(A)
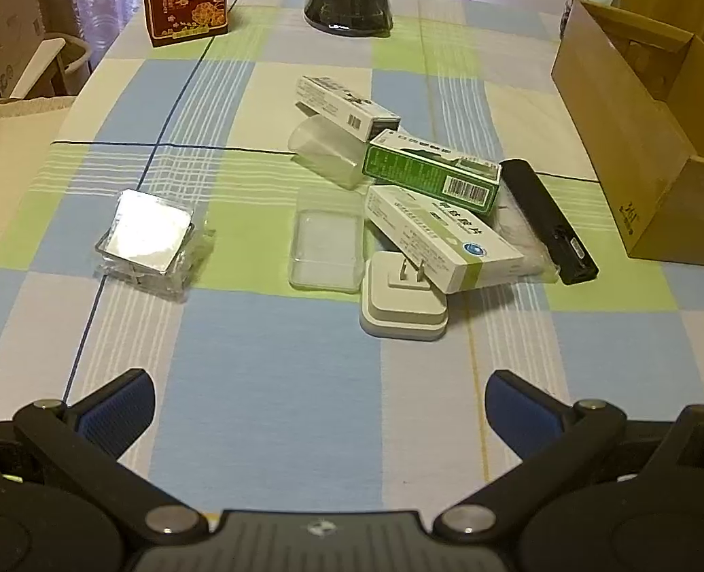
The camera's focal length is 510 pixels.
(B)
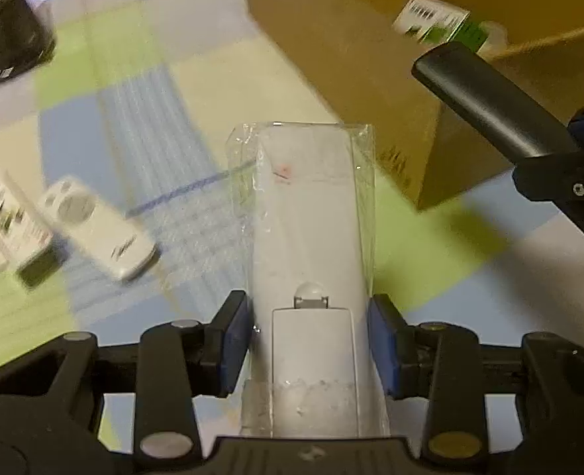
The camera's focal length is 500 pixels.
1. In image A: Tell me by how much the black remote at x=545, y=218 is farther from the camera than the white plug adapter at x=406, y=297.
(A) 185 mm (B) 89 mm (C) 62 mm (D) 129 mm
(B) 89 mm
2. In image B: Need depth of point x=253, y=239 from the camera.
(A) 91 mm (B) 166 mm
(B) 166 mm
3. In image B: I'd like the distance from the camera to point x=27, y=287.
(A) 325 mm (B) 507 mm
(A) 325 mm
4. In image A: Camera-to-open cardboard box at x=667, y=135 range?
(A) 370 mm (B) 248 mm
(A) 370 mm
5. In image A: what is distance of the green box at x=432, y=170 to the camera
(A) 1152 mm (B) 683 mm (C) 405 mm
(C) 405 mm
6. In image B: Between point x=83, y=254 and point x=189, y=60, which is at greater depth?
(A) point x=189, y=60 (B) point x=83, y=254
(A) point x=189, y=60
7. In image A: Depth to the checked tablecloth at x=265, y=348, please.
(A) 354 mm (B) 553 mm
(A) 354 mm
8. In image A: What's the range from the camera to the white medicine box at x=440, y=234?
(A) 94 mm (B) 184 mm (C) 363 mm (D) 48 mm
(C) 363 mm
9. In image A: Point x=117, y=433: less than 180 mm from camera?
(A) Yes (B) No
(A) Yes
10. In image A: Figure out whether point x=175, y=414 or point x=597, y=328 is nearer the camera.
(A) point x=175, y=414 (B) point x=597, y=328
(A) point x=175, y=414
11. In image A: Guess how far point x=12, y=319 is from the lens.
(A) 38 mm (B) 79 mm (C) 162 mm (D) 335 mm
(D) 335 mm
